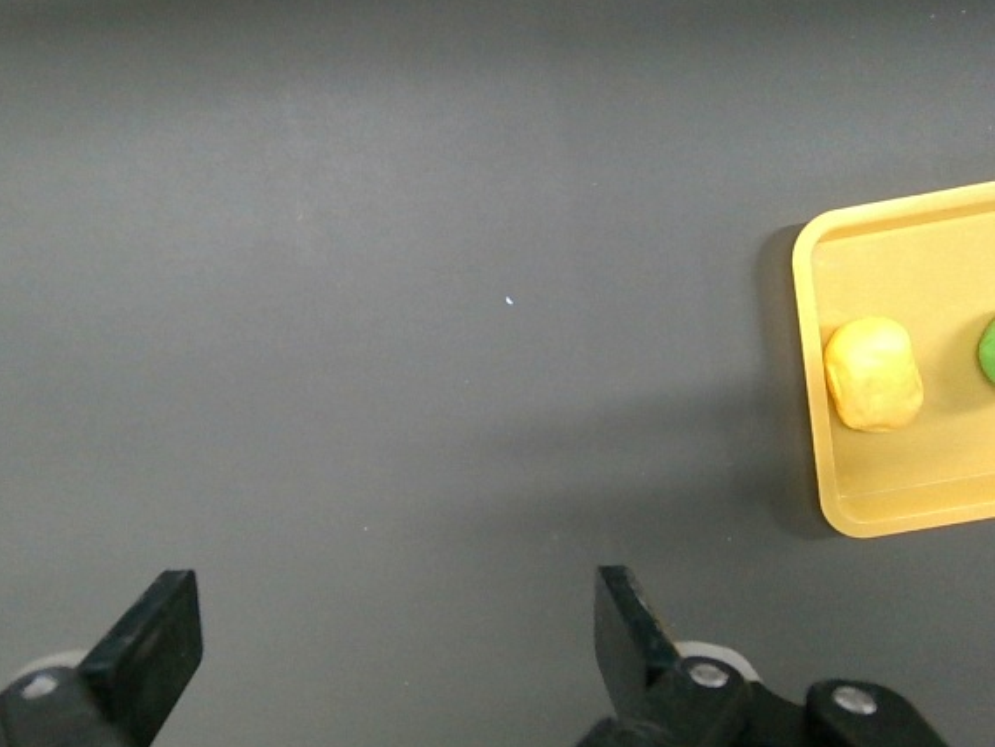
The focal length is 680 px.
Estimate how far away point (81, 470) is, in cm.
56.8
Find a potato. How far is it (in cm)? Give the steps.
Pixel: (873, 374)
Edges: (857, 319), (887, 430)
Size in pixels = sqrt((887 - 857)**2 + (430 - 319)**2) = 115 px
True size ~ 8.7 cm
Depth = focal length * true size / size in pixels = 680 * 8.7 / 115 = 51.4 cm
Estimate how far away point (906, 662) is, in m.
0.58
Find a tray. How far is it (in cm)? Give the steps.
Pixel: (912, 260)
Edges: (893, 199), (893, 533)
Size in pixels = 533 - 199 = 334 px
True size ~ 26.4 cm
Depth = focal length * true size / size in pixels = 680 * 26.4 / 334 = 53.7 cm
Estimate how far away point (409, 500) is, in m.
0.57
